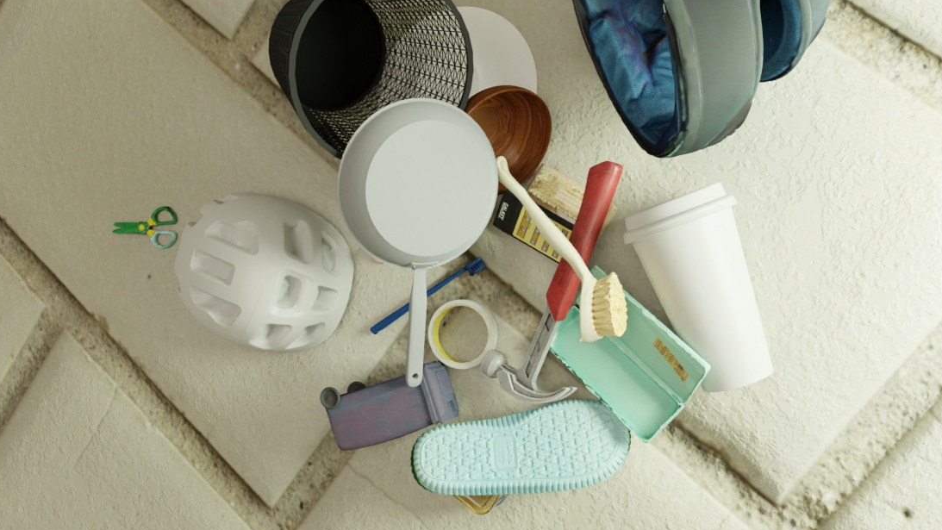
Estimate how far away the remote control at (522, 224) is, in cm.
101.7
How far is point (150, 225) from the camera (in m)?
1.263
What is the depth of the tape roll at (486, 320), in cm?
106.9
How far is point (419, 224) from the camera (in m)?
0.915
